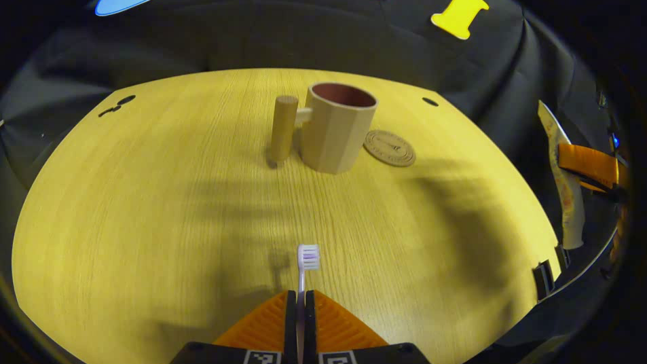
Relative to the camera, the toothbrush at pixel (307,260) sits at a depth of 14.3 centimeters.
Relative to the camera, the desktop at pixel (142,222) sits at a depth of 16.6 centimeters.
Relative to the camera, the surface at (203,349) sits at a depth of 5.0 centimeters.
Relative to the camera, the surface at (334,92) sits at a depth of 24.8 centimeters.
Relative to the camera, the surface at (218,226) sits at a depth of 18.7 centimeters.
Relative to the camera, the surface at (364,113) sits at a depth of 20.4 centimeters.
